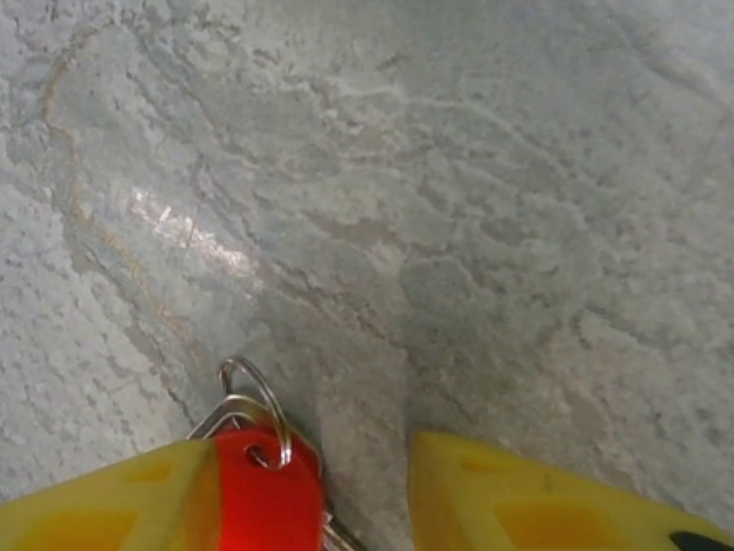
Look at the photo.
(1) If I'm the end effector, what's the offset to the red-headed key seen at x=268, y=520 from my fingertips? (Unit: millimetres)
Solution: left by 7, down by 7 and back by 3
